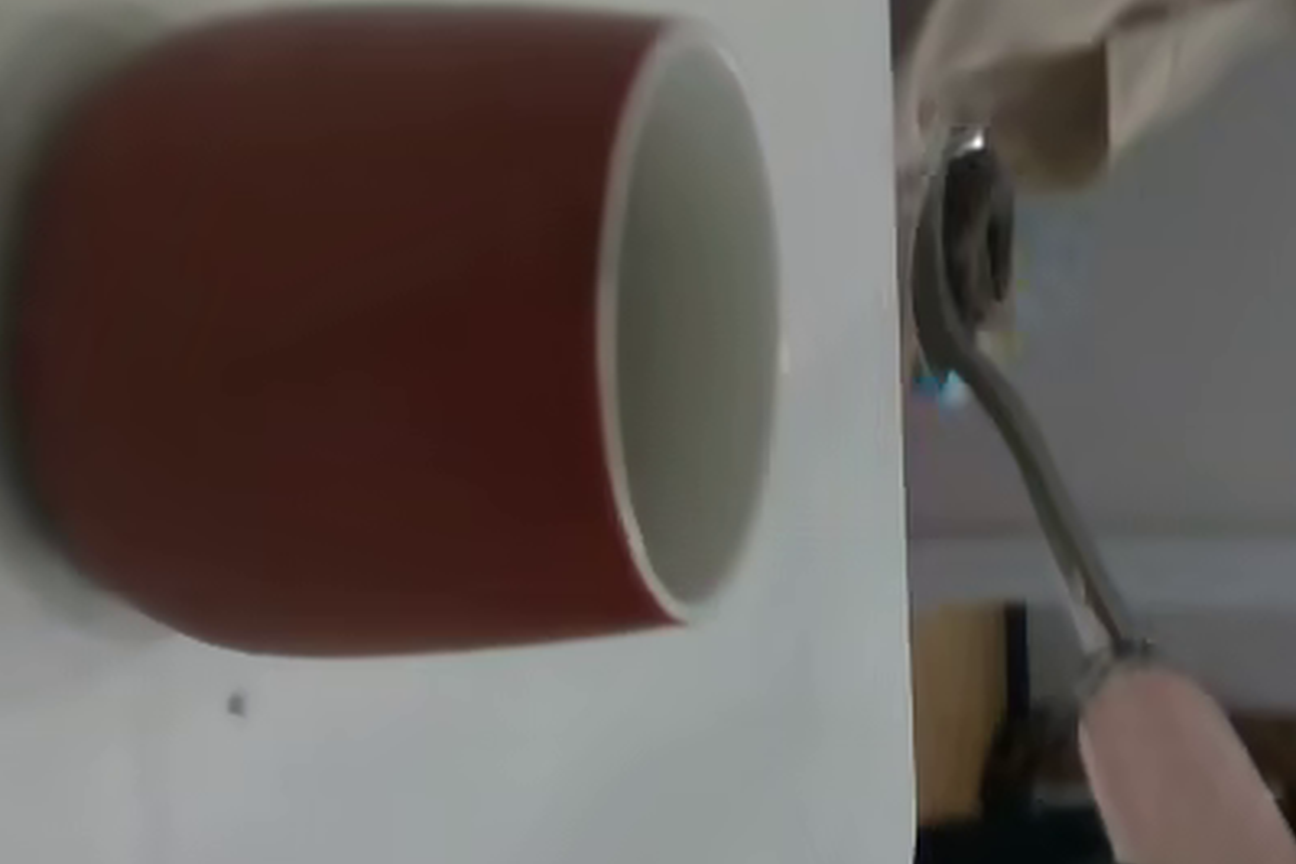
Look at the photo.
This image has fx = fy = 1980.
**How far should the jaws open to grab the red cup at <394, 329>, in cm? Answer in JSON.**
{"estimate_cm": 11.3}

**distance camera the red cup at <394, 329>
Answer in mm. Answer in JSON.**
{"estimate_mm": 240}

